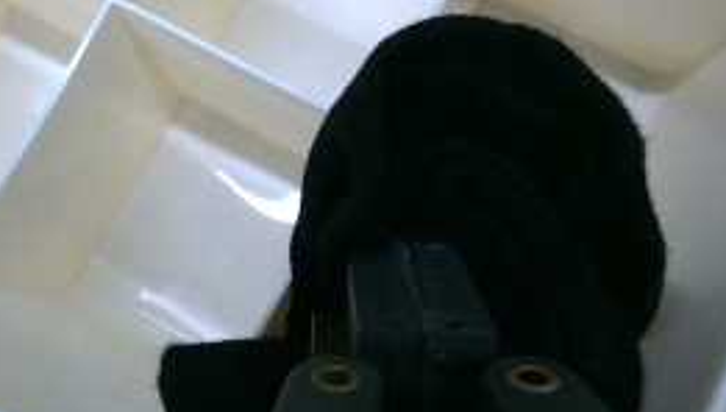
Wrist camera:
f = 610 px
Compute the depth of the spot at (649,32) in camera coordinates. In mm, please. Tell me briefly. -> 148 mm.
Work out how far the spot at (29,104) is from the camera's viewpoint. In mm, please. Tell me briefly. -> Approximately 162 mm.
How far apart are the spot at (649,32) and the spot at (385,321) in real space, point to point, in mm? Tell me briefly. -> Close to 110 mm.
Which is closer to the camera if you compare the spot at (385,321) and the spot at (126,190)? Tell me briefly. -> I'd say the spot at (385,321).
Depth-wise, how much farther is the spot at (215,62) than the spot at (557,405), in mm? Tell me briefly. -> Something like 52 mm.
Is the spot at (123,84) in excess of 50 mm from the lens? -> yes
